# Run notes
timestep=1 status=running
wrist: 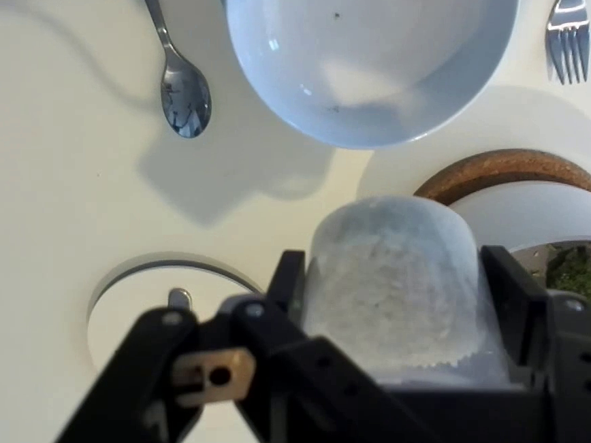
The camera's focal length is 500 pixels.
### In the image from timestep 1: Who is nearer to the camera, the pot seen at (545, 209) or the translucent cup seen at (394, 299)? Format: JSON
{"estimate": "translucent cup"}

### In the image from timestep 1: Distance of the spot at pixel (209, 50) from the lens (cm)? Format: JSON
{"estimate_cm": 37.9}

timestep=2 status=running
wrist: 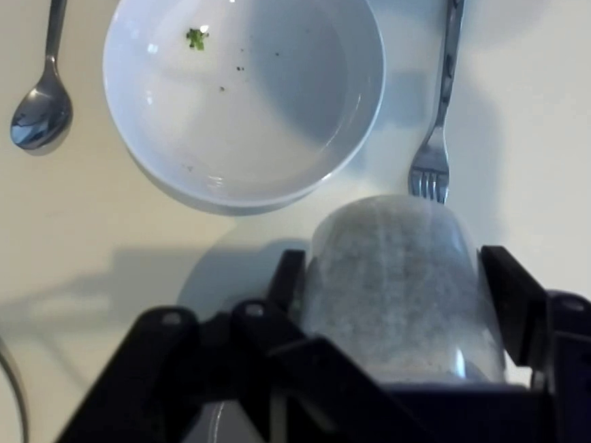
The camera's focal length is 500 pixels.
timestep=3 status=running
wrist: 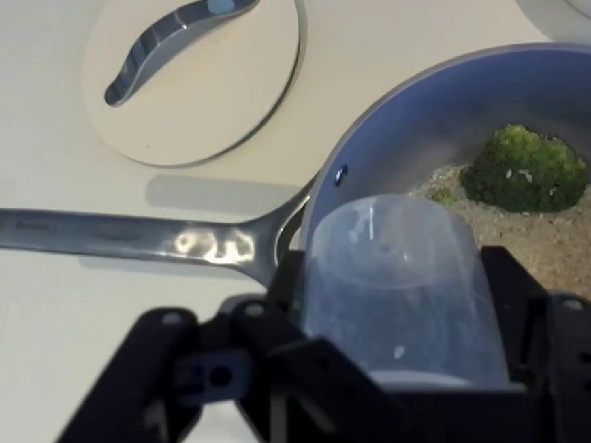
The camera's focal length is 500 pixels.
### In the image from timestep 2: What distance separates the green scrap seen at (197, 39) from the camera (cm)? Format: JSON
{"estimate_cm": 36.0}

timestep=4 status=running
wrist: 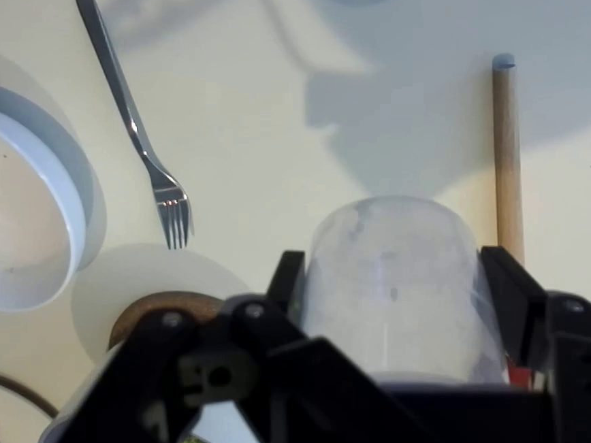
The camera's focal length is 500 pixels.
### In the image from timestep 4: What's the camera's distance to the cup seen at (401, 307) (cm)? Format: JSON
{"estimate_cm": 14.4}

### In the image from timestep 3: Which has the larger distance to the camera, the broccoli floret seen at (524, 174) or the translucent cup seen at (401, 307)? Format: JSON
{"estimate": "broccoli floret"}

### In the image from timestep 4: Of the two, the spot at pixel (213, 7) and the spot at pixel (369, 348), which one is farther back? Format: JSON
{"estimate": "spot at pixel (213, 7)"}

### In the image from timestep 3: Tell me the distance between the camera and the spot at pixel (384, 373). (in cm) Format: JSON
{"estimate_cm": 12.1}

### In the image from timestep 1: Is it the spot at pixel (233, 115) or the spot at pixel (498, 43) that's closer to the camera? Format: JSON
{"estimate": "spot at pixel (498, 43)"}

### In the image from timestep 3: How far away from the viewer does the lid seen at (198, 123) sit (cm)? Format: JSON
{"estimate_cm": 40.4}

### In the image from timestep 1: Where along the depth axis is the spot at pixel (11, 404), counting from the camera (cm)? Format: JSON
{"estimate_cm": 58.0}

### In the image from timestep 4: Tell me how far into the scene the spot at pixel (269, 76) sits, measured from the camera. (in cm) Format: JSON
{"estimate_cm": 33.8}

